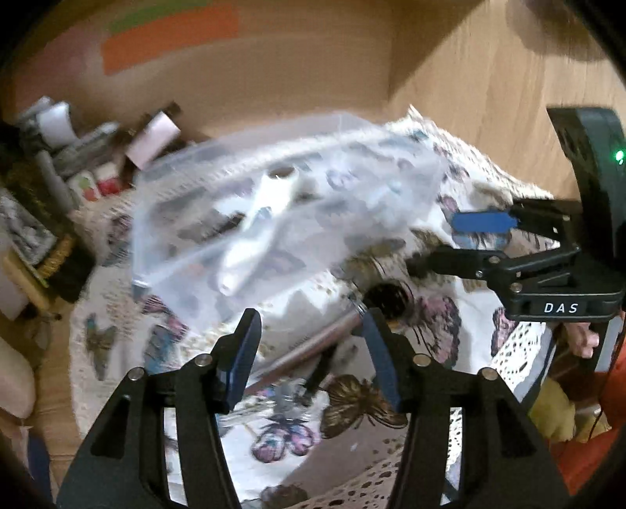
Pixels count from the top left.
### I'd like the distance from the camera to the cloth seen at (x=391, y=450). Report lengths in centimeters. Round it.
10 cm

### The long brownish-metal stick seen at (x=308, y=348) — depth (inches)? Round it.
6 in

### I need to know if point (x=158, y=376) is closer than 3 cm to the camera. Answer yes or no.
no

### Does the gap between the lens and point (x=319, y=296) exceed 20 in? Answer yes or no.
no

